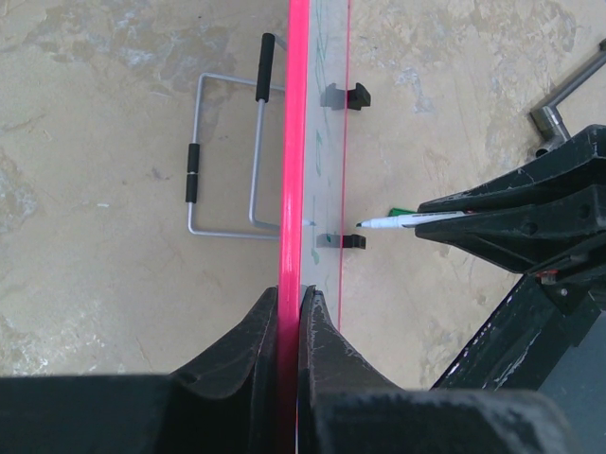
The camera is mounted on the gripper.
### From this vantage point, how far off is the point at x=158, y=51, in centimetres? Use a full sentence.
From the viewpoint of this photo, the point at x=158, y=51 is 38.0 centimetres away.

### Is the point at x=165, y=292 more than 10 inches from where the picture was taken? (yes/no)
yes

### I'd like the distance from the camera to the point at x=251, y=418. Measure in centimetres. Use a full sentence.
Relative to the camera, the point at x=251, y=418 sits at a depth of 6.4 centimetres.

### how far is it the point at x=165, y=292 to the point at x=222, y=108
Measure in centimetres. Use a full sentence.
As the crow flies, the point at x=165, y=292 to the point at x=222, y=108 is 18.3 centimetres.

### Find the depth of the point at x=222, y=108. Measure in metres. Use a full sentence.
From the viewpoint of this photo, the point at x=222, y=108 is 0.396 metres away.

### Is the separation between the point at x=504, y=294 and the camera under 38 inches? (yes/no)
yes

